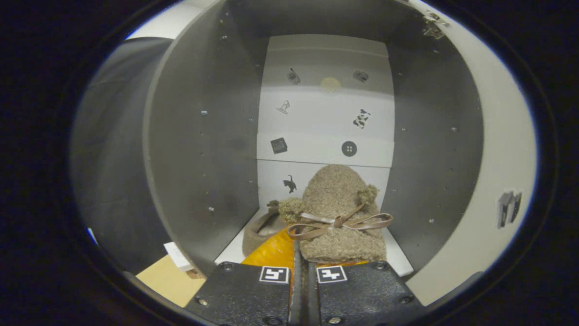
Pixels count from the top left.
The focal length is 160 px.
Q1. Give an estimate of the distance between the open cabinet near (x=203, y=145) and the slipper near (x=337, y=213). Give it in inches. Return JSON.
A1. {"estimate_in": 7.4}

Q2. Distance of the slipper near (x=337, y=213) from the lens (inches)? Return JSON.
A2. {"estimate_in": 4.7}

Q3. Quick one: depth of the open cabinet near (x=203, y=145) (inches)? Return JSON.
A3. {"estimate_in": 7.5}

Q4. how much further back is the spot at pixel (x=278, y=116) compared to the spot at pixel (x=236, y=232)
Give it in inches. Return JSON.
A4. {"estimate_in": 2.6}

